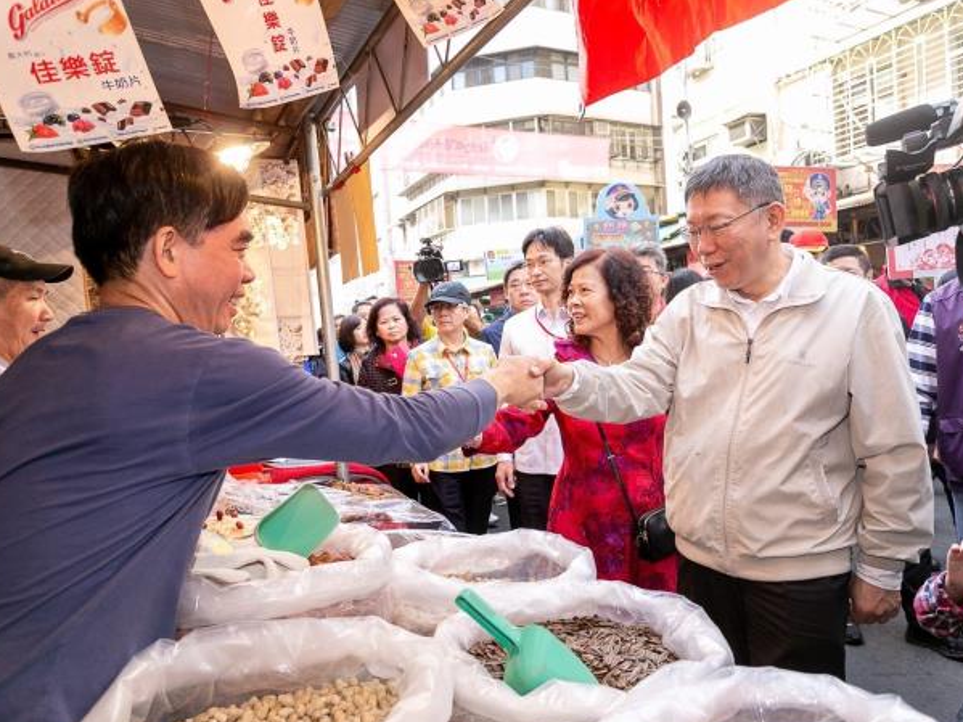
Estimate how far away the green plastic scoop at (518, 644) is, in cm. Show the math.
Edge pixels: (455, 598), (597, 683)
Actual span ≈ 29.5 cm
Span in the image = √((597 - 455)² + (683 - 598)²) = 165 px
Focal length ≈ 710 px
Distance = focal length · actual span / span in the image = 710 · 29.5 / 165 = 126.9 cm
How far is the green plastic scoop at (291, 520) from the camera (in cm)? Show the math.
Edge pixels: (258, 545), (322, 490)
Actual span ≈ 20.1 cm
Span in the image = √((322 - 258)² + (545 - 490)²) = 84 px
Distance = focal length · actual span / span in the image = 710 · 20.1 / 84 = 169.9 cm
